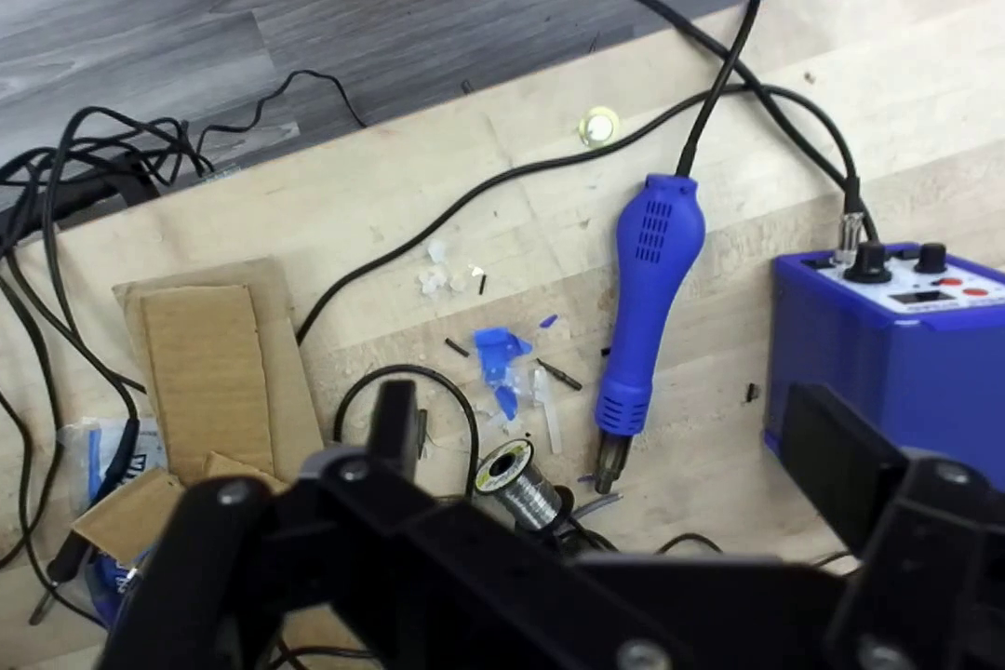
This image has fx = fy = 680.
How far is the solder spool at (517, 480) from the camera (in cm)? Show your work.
Physical span ≈ 7.3 cm
Edges: (490, 453), (561, 524)
Apparent span = √((561 − 490)² + (524 − 453)²) = 100 px
Distance from the camera = focal length × physical span ÷ apparent span = 680 × 7.3 ÷ 100 = 49.6 cm
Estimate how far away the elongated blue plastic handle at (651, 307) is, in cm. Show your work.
Physical span ≈ 18.0 cm
Edges: (636, 433), (667, 174)
Apparent span = √((667 − 636)² + (433 − 174)²) = 261 px
Distance from the camera = focal length × physical span ÷ apparent span = 680 × 18.0 ÷ 261 = 46.9 cm
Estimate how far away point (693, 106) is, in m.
0.445
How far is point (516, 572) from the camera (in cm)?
8.5
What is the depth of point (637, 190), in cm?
46.2
